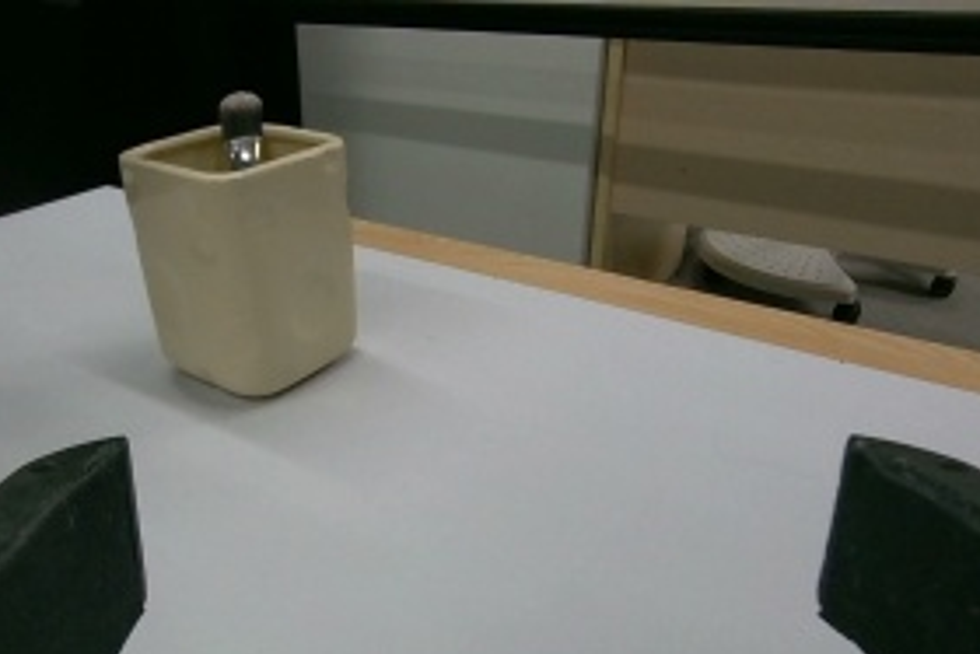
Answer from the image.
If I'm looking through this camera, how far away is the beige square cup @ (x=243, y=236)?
Depth: 12.1 in.
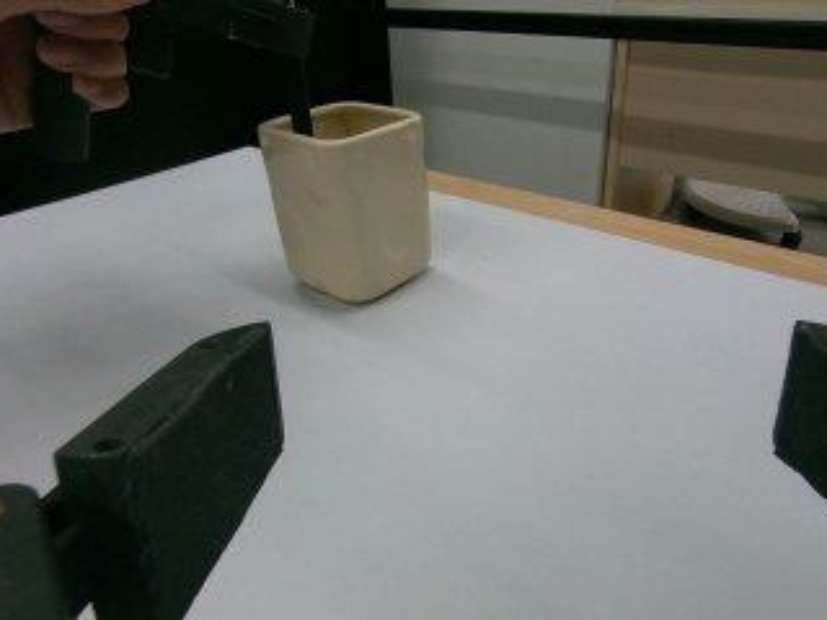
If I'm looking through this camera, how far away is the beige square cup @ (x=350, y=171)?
Depth: 12.2 in.
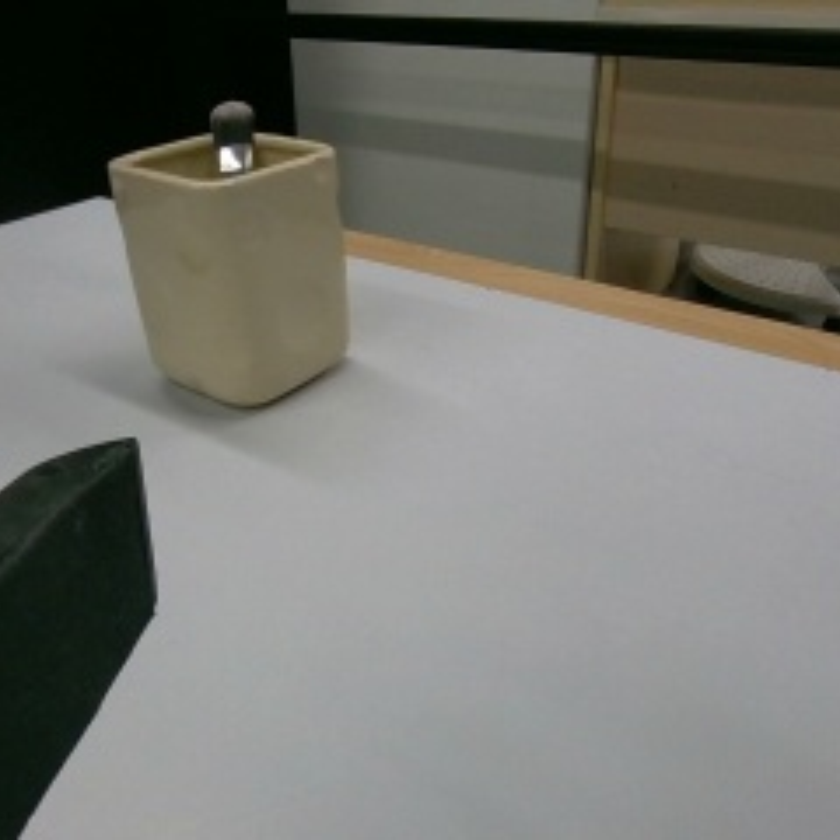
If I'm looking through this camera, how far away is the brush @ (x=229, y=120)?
Depth: 13.7 in.
